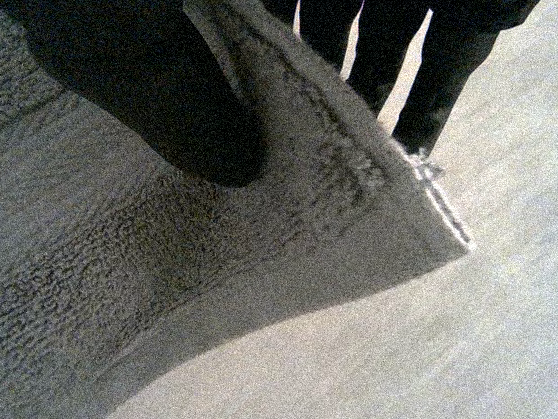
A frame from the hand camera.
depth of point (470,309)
22.5 inches

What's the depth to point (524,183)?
23.6 inches

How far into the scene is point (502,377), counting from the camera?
22.6 inches

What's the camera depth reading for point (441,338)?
22.1 inches

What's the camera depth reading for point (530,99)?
23.9 inches

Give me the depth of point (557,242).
23.7 inches

